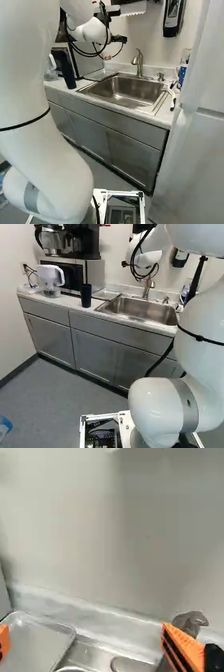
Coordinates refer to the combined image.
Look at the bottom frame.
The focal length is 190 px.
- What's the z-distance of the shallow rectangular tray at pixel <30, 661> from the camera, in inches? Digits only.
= 17.4
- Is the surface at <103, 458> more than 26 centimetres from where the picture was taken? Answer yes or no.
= yes
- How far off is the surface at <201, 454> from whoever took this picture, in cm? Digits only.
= 35.8
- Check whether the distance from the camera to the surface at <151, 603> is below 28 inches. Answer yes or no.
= yes
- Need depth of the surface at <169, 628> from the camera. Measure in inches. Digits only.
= 6.5
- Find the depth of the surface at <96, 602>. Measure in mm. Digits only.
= 540
